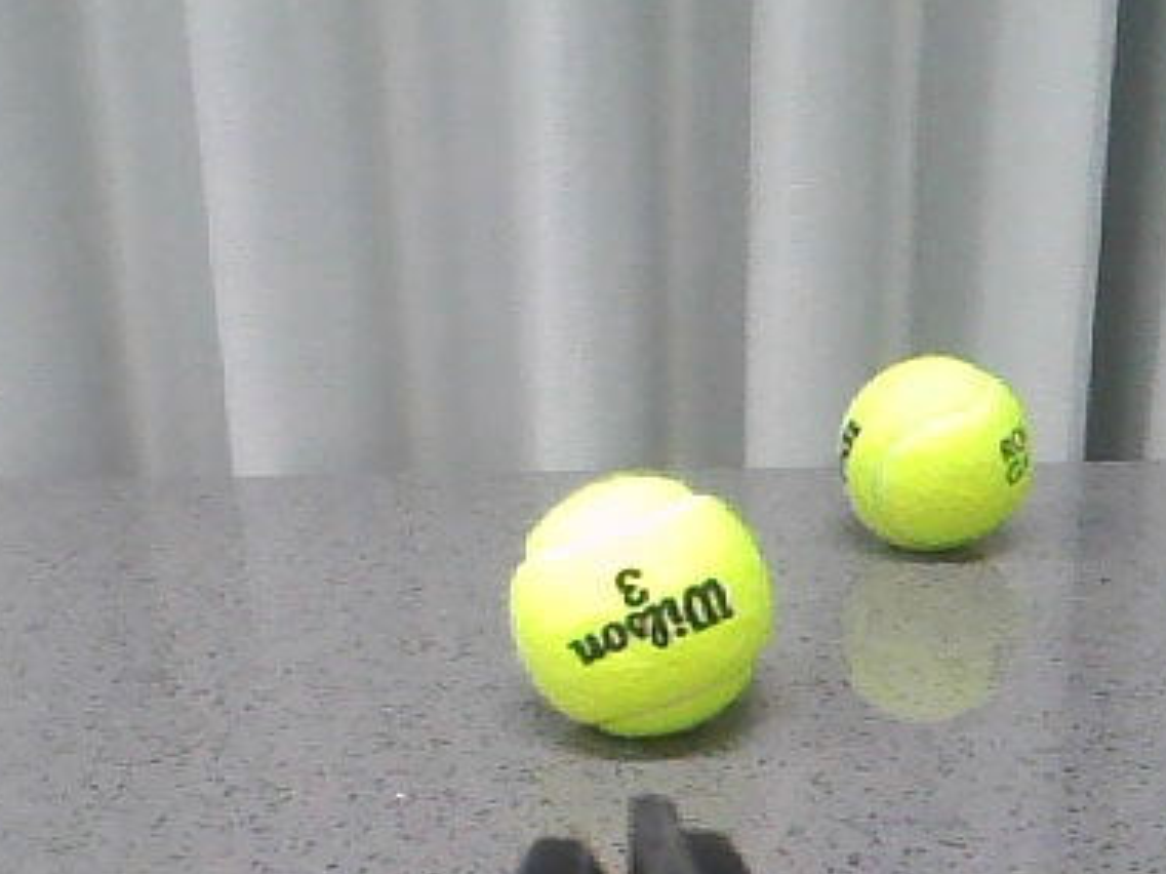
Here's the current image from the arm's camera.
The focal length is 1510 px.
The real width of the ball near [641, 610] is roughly 65mm.
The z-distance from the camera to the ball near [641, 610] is 358mm.
